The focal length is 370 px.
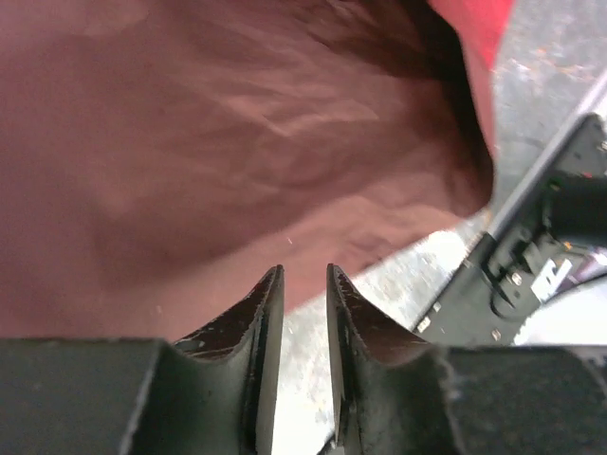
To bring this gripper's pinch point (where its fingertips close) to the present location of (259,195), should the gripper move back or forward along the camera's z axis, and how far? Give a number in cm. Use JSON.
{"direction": "forward", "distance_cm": 6.9}

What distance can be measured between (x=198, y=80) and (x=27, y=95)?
75 mm

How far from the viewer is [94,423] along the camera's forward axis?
3.0 centimetres

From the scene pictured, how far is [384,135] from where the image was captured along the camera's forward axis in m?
0.252

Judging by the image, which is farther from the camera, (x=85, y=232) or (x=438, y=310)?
(x=438, y=310)

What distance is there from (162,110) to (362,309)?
0.491 ft

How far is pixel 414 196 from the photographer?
26.3 cm

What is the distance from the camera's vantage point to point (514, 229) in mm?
327

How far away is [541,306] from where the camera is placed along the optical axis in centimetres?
37.4

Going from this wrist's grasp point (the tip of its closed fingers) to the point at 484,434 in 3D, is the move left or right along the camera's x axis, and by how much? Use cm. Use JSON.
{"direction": "right", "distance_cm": 1.6}

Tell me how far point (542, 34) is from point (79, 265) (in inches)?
15.34

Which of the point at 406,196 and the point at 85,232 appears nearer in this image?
the point at 85,232

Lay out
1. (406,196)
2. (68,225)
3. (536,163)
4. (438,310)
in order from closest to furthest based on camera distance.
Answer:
1. (68,225)
2. (406,196)
3. (438,310)
4. (536,163)

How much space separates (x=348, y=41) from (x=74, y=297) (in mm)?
209

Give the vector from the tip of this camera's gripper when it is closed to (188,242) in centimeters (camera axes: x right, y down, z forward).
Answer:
(-6.5, -1.2, 5.4)

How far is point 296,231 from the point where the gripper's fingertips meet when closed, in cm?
8.6

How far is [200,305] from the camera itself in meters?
0.213

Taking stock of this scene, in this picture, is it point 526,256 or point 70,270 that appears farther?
point 526,256

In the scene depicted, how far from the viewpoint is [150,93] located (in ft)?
0.604

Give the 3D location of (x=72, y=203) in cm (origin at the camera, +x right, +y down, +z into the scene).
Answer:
(-11.3, -1.2, 17.6)

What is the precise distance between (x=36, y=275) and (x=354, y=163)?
0.185 m

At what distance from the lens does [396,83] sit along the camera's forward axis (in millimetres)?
249

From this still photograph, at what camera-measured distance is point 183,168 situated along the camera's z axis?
0.198 metres

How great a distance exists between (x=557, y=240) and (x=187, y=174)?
331 mm

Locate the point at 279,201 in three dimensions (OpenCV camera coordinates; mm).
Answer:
(-18, -17, 225)

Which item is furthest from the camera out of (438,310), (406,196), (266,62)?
(438,310)

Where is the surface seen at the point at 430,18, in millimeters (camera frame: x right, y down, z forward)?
(84, -146, 255)
